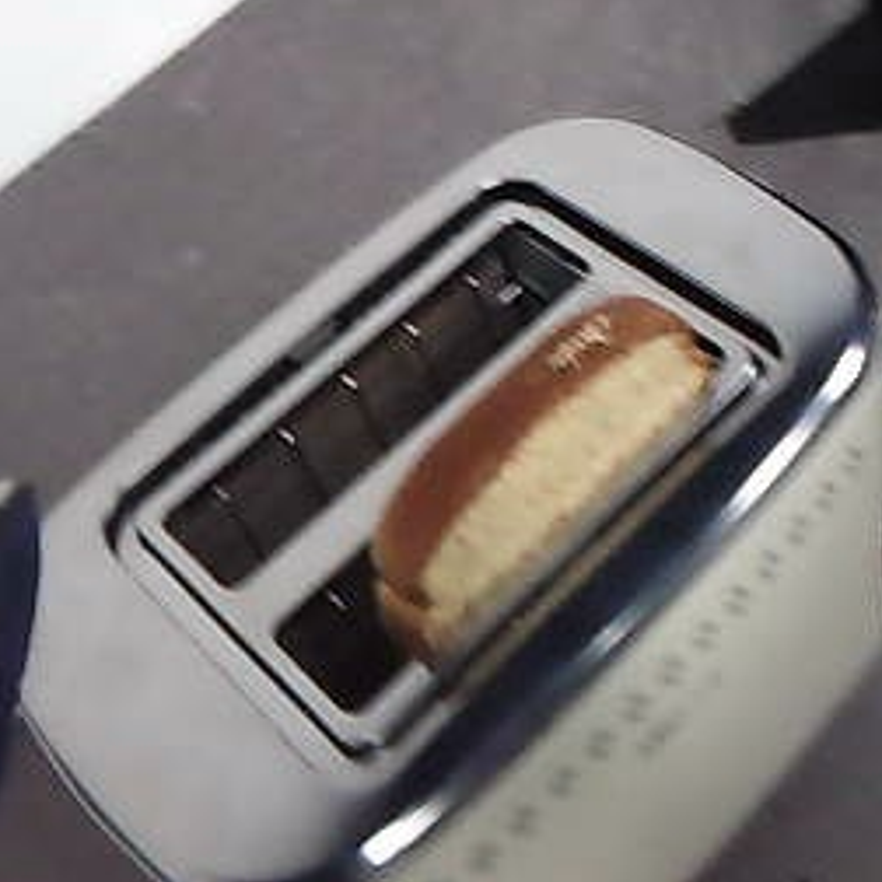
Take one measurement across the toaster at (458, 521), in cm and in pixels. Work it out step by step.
Actual span ≈ 21.7 cm
Endpoints: (260, 323), (747, 810)
Apparent span = √((747 − 260)² + (810 − 323)²) = 689 px
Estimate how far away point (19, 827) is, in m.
0.593
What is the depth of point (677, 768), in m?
0.449
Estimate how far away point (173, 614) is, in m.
0.425
